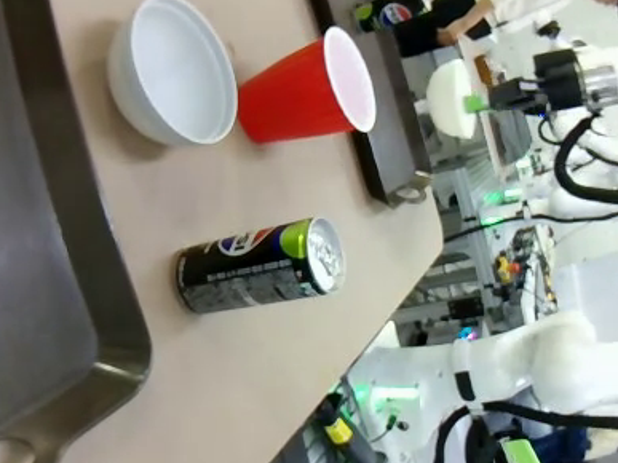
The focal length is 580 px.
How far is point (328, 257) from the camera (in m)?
0.39
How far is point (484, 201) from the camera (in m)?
3.08
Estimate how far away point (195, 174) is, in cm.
48.6
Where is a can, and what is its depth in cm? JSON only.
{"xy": [294, 261], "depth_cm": 37.4}
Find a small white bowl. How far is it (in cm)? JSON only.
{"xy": [170, 69], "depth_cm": 44.0}
